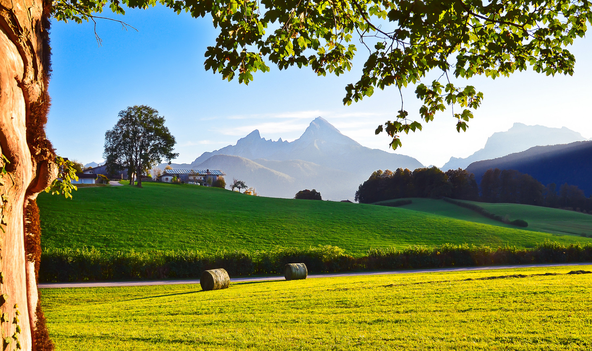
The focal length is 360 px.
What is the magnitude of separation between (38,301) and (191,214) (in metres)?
45.9

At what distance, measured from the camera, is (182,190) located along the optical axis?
70125 millimetres

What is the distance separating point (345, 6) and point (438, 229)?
149 feet

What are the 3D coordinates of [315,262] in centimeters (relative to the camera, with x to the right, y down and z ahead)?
(153, 678, 2792)

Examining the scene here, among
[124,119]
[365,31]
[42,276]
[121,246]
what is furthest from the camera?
[124,119]

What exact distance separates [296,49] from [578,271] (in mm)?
20722

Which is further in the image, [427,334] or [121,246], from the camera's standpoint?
[121,246]

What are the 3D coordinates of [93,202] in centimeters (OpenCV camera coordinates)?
(-2752, 373, 4881)

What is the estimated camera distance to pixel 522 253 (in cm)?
3178

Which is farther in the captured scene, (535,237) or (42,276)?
(535,237)

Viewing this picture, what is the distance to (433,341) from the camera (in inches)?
289

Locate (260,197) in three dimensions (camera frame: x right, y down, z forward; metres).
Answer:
(-7.02, 4.43, 71.56)

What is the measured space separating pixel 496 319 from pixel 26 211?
9.90 meters

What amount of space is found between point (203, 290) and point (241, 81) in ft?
48.4

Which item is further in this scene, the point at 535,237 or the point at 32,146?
the point at 535,237

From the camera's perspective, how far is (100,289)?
19.8 metres

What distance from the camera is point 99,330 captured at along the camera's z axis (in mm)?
9492

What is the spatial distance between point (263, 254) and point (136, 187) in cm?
4868

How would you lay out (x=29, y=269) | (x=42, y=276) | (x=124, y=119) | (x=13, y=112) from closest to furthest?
(x=13, y=112), (x=29, y=269), (x=42, y=276), (x=124, y=119)

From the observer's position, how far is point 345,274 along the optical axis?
26.7 metres

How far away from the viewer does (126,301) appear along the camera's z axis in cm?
1557

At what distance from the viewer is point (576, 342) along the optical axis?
673 centimetres

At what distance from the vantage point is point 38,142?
13.3 ft
